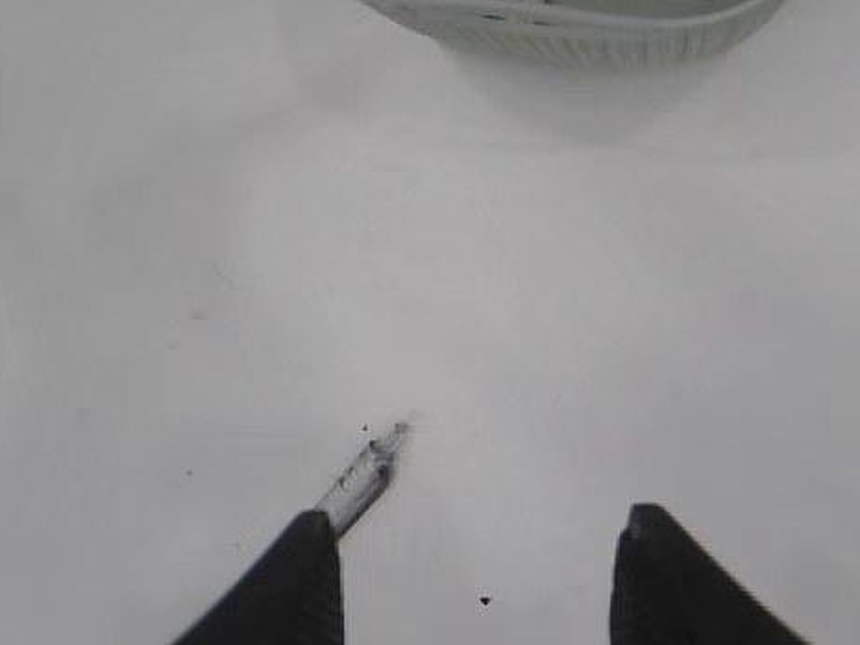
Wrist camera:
Q: To back off from the pale green basket at (637, 0), should the gripper slide right or left?
A: left
Q: Is the grey pen at (357, 488) down or up from the pale green basket at (637, 0) as it appears in the image?
A: down
Q: Right or left — which way should the gripper go to line up with the grey pen at (357, 488)?
A: left
Q: Would going 20 in forward take the gripper's fingertips beyond the pale green basket at (637, 0)?
A: yes
